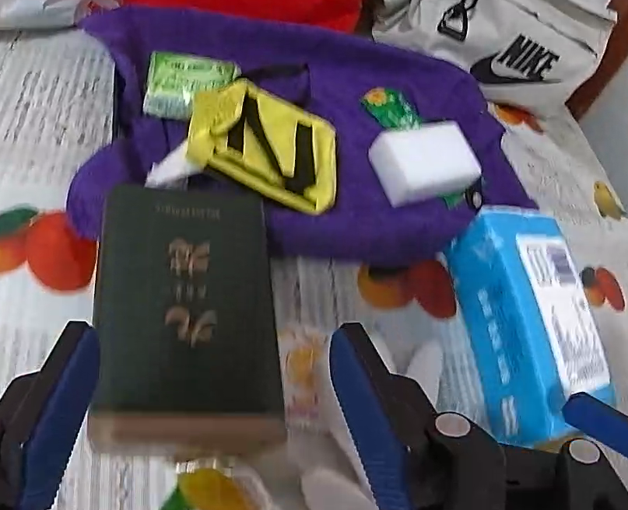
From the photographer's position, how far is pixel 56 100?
0.292 m

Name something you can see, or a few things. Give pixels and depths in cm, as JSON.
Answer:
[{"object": "dark green book", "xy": [184, 300], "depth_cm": 19.3}]

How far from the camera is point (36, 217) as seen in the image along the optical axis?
0.244m

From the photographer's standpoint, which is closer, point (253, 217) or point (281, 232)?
point (253, 217)

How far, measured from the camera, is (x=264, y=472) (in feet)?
0.747

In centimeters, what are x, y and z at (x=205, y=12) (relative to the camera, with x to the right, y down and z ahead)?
(-8.3, -19.9, 34.8)

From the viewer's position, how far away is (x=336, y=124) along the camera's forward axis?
380 millimetres

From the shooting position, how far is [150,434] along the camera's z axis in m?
0.163

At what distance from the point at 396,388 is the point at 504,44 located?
18.61 inches

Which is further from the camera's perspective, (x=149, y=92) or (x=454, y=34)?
(x=454, y=34)

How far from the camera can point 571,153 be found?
1.854ft

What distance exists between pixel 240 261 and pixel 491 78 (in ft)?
1.332

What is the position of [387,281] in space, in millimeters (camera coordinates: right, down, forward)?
(50, 18, 323)

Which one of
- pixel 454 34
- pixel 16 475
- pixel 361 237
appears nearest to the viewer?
pixel 16 475

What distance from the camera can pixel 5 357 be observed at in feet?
0.656

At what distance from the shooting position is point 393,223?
0.299 m

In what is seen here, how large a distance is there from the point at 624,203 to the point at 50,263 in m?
0.803

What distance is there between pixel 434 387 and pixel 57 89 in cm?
33.1
